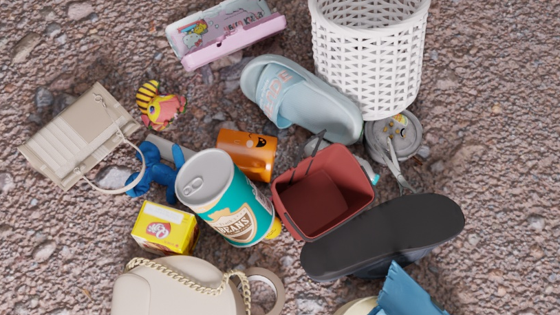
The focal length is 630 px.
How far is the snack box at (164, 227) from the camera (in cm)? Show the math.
Opposite edges: (134, 222), (197, 240)
Real size ≈ 10.4 cm
Size in pixels = √((197 - 134)² + (240 - 222)²) = 66 px
Distance = focal length · real size / size in pixels = 630 · 10.4 / 66 = 99.3 cm
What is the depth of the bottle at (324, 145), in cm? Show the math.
Opposite edges: (304, 145), (380, 175)
Real size ≈ 14.0 cm
Size in pixels = √((380 - 304)² + (175 - 145)²) = 82 px
Distance = focal length · real size / size in pixels = 630 · 14.0 / 82 = 107.6 cm
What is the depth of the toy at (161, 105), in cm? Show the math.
Opposite edges: (140, 86), (183, 112)
Real size ≈ 8.9 cm
Size in pixels = √((183 - 140)² + (112 - 86)²) = 50 px
Distance = focal length · real size / size in pixels = 630 · 8.9 / 50 = 112.1 cm
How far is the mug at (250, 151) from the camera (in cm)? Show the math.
Opposite edges: (215, 145), (275, 155)
Real size ≈ 10.1 cm
Size in pixels = √((275 - 215)² + (155 - 145)²) = 61 px
Distance = focal length · real size / size in pixels = 630 · 10.1 / 61 = 104.3 cm
